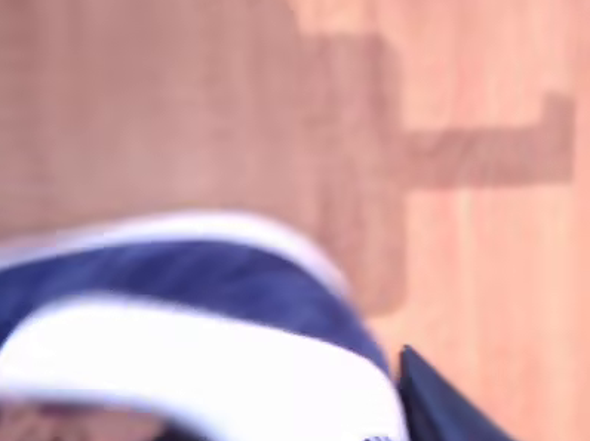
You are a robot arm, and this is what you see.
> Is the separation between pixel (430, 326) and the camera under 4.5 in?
no
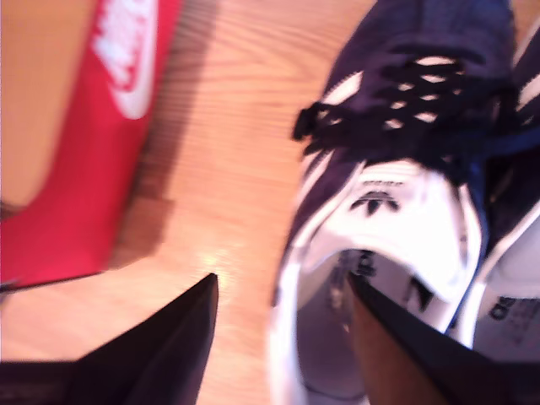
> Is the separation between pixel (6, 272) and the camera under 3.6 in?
no
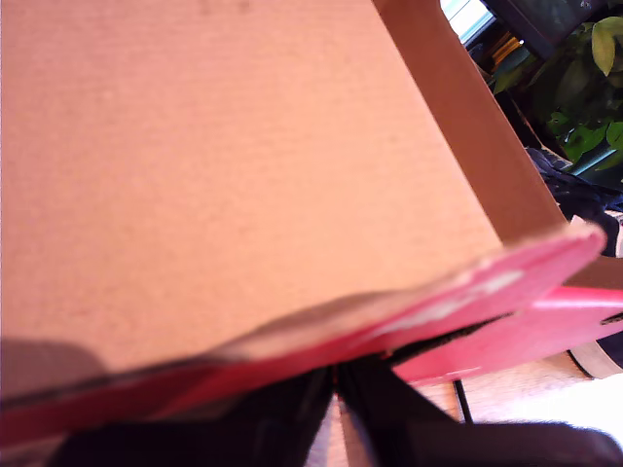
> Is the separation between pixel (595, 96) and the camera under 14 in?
no
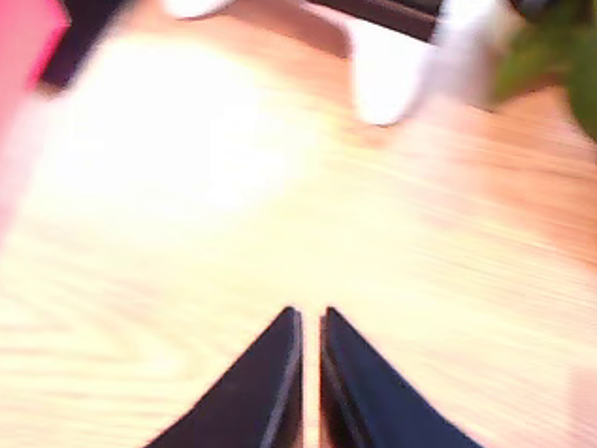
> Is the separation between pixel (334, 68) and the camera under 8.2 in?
no
